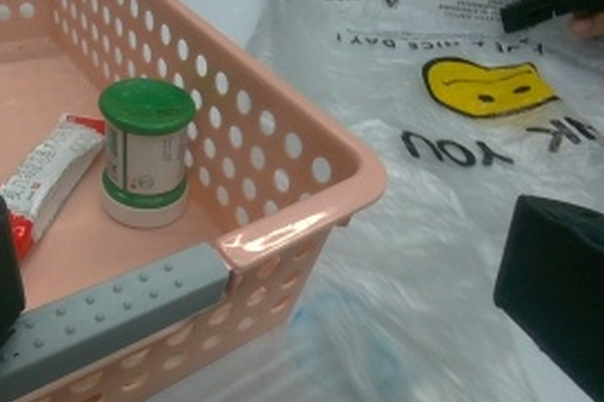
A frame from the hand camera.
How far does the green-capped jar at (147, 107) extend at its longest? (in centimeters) 6 centimeters
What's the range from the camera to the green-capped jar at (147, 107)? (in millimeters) 198 millimeters
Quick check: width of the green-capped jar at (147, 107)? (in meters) 0.03 meters
